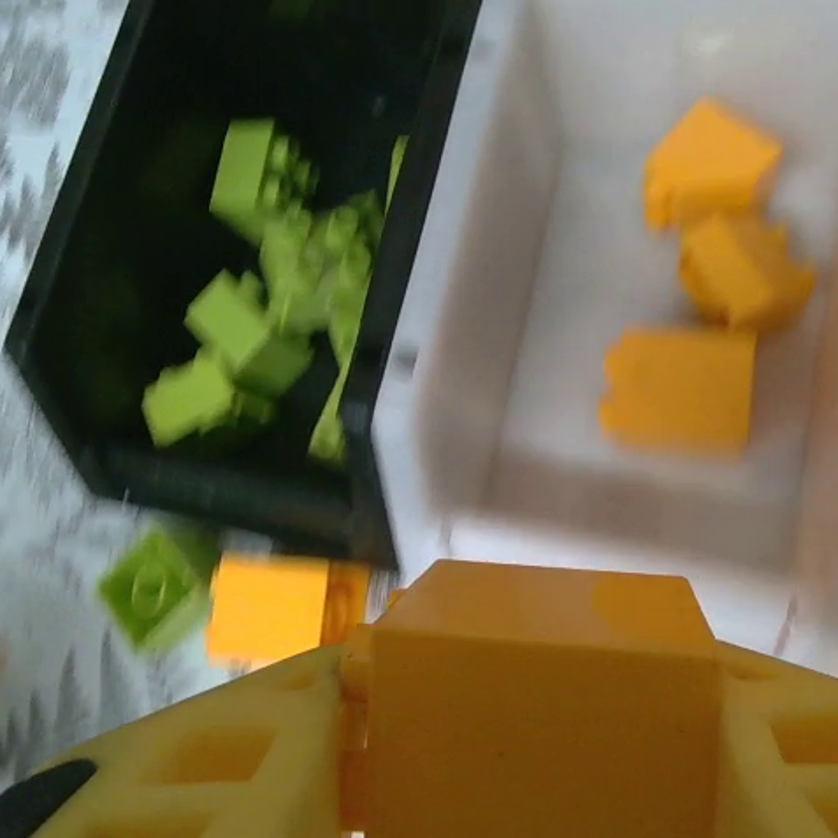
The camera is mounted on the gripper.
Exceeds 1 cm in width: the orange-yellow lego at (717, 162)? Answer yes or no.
yes
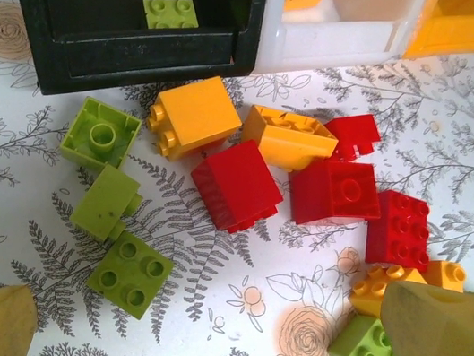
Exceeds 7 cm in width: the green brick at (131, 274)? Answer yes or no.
no
